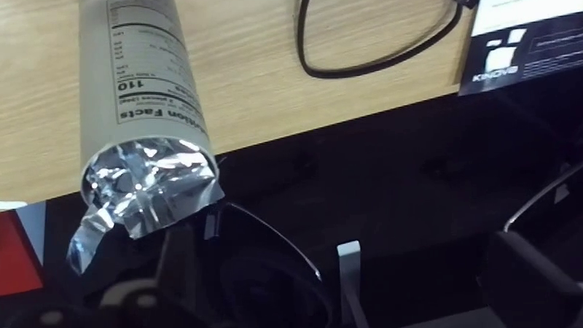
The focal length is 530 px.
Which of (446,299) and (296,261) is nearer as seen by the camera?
(296,261)

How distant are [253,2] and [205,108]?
0.11 m

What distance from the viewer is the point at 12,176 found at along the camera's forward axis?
48.0 cm

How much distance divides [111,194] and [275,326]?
1.18 m

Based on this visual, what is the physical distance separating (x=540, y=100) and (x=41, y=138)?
1.57 metres

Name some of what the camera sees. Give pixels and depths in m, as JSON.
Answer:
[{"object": "packet", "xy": [134, 57], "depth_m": 0.274}]

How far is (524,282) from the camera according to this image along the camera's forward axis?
0.14m

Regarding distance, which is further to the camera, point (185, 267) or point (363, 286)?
point (363, 286)

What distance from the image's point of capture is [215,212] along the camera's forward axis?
4.208 ft

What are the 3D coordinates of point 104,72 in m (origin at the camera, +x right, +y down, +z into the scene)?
(-0.096, -0.047, 0.269)

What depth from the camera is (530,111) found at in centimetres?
171.3

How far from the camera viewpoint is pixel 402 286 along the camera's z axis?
2.41m

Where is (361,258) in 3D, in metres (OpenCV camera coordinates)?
(0.282, 0.386, 2.199)

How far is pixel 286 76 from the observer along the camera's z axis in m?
0.48

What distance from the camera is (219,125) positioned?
507 millimetres

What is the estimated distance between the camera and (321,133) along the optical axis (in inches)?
63.47

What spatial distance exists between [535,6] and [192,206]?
14.99 inches

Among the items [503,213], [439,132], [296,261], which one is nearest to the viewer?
[296,261]
